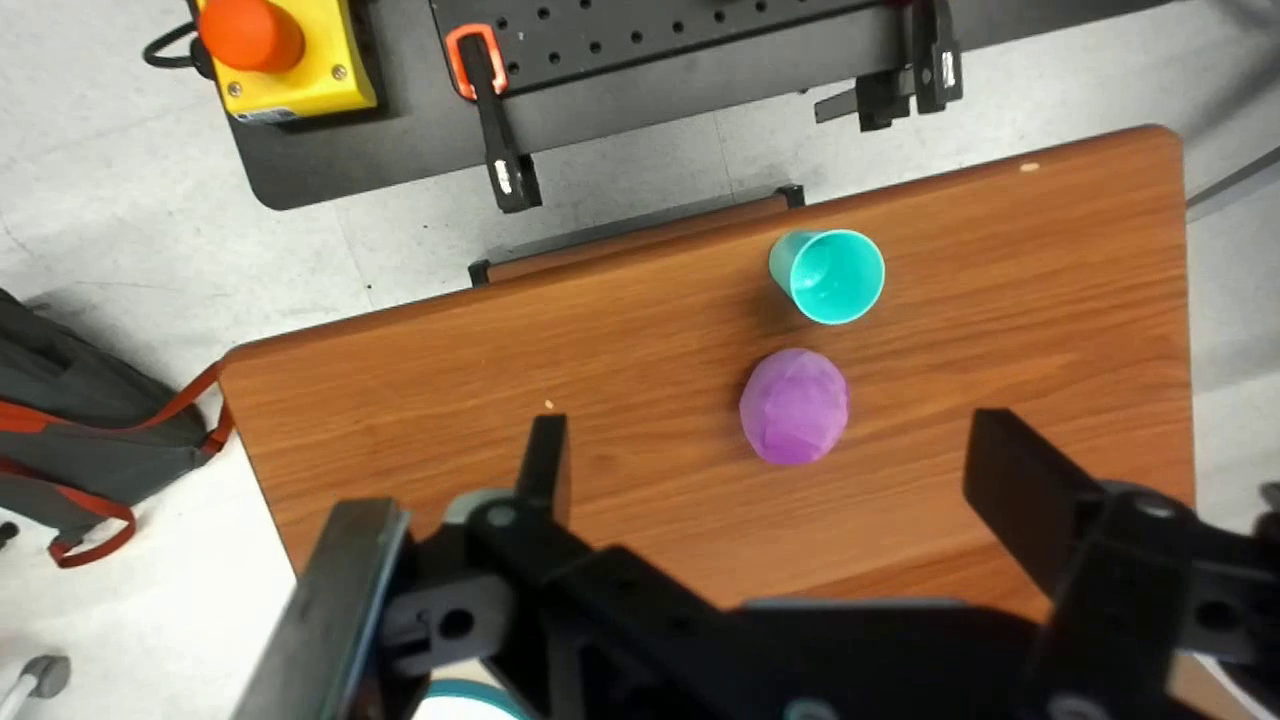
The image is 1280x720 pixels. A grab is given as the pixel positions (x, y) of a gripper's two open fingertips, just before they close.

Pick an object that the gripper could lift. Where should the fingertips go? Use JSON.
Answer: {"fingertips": [[733, 445], [843, 352]]}

